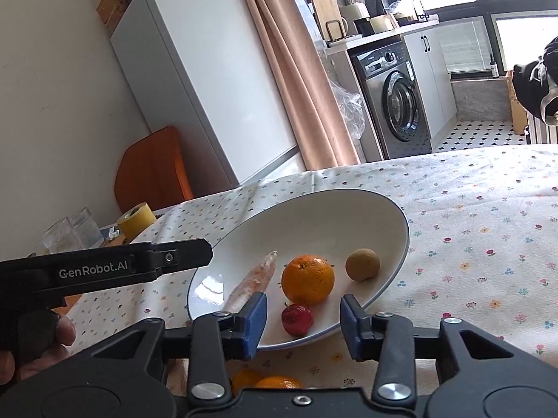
Someone wants to drag the washing machine at pixel (383, 71) to the dark red fruit at pixel (296, 318). Do they drag it right or left in the picture?
left
Is a finger opening of 0.5 inches wide enough for the small yellow fruit at pixel (362, 266)?
nope
In the photo, is the yellow tape roll right or left of the small yellow fruit at pixel (362, 266)?
left
compared to the washing machine at pixel (383, 71), is the dark red fruit at pixel (296, 318) closer to or farther from the camera?
closer
Relative to the yellow tape roll, is the washing machine at pixel (383, 71) farther from or closer to the camera?
farther
Which way does the yellow tape roll need to move relative to the camera to reach the small yellow fruit at pixel (362, 266), farther or closer?
closer
Judging by the image, which way, down or up, should the yellow tape roll go to reach the washing machine at pixel (383, 71)?
up
